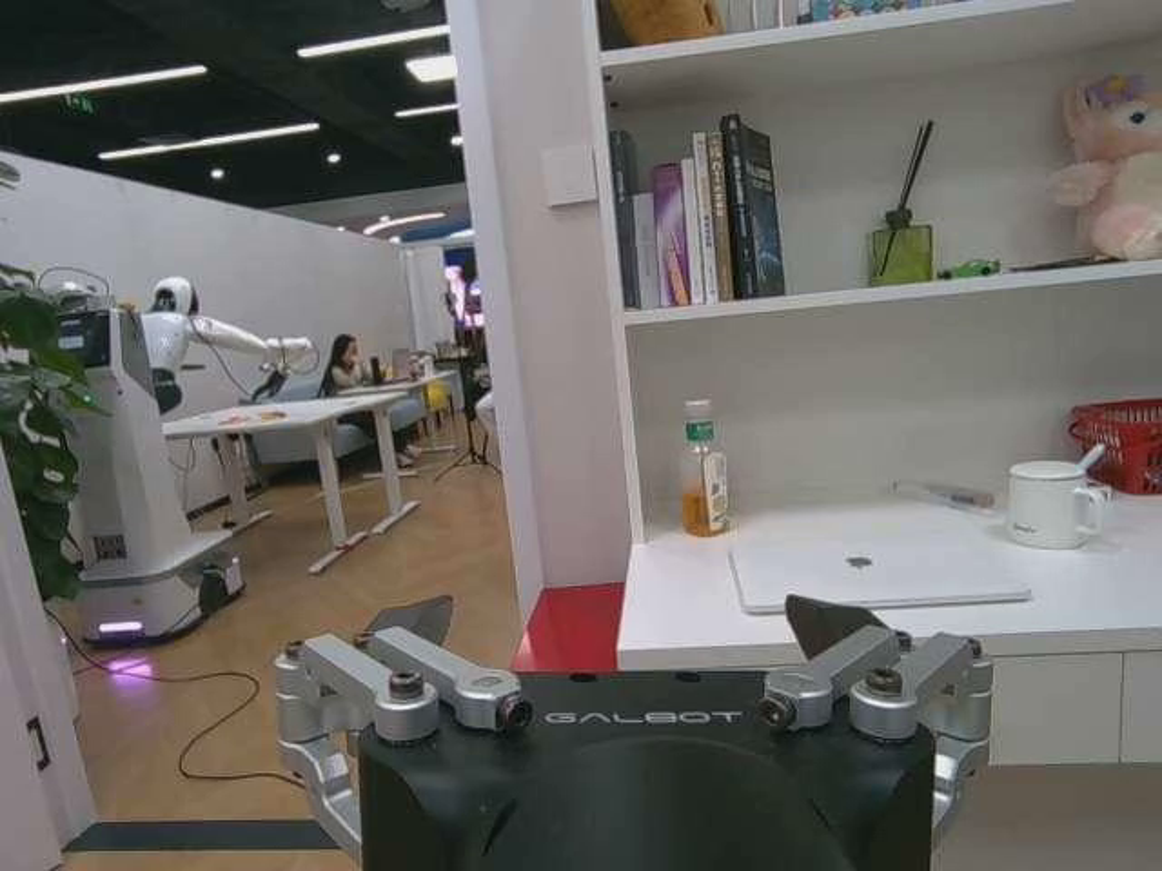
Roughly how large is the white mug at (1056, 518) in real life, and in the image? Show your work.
Real span: about 10.5 cm
Edges: (1055, 549), (1058, 464)
Span in the image = sqrt((1058 - 1055)^2 + (549 - 464)^2) = 85 px
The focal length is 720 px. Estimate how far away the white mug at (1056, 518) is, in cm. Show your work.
Distance = focal length * real span / span in the image = 720 * 10.5 / 85 = 88.9 cm
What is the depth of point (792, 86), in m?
1.089
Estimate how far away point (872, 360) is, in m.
1.192
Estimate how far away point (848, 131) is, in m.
1.125
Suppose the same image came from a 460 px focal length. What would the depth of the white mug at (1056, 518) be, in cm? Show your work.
Distance = focal length * real span / span in the image = 460 * 10.5 / 85 = 56.8 cm
